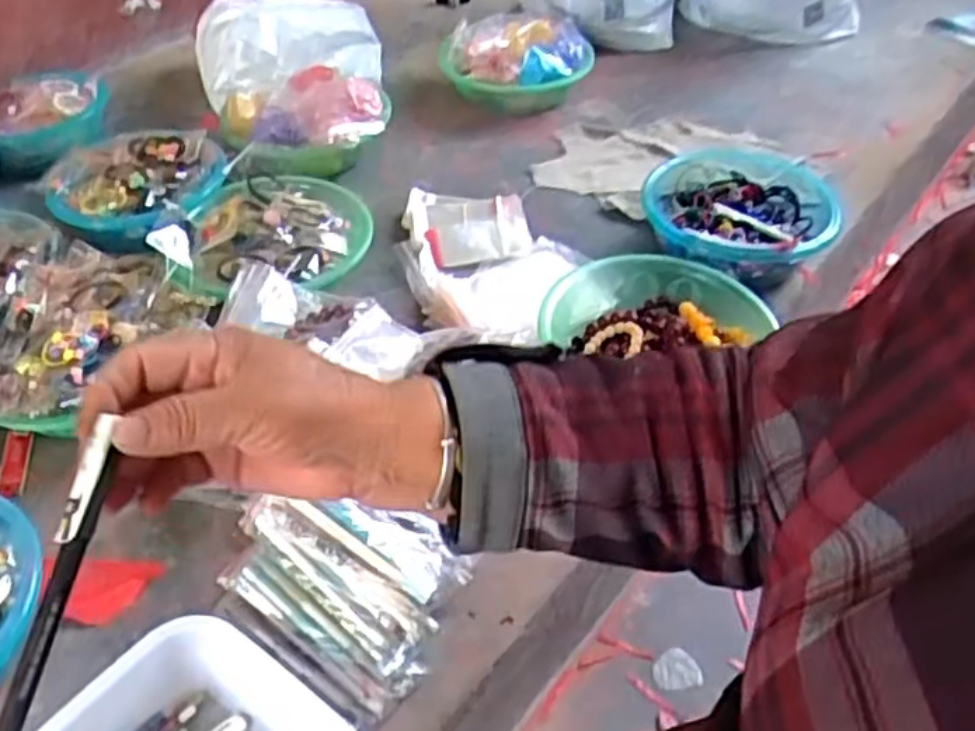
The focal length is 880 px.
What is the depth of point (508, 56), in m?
1.30
